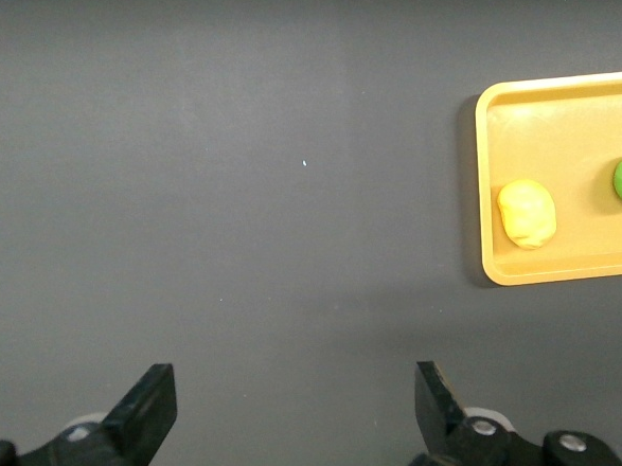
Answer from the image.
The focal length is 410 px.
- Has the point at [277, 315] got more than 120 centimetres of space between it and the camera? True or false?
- False.
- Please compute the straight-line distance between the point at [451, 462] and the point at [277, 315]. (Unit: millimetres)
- Approximately 500 millimetres.
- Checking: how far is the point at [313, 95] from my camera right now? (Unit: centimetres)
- Around 54.0 centimetres.
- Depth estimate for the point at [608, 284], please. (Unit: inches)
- Its depth is about 22.3 inches.
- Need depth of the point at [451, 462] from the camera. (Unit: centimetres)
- 8.6 centimetres, roughly.
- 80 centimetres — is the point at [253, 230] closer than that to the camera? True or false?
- True.
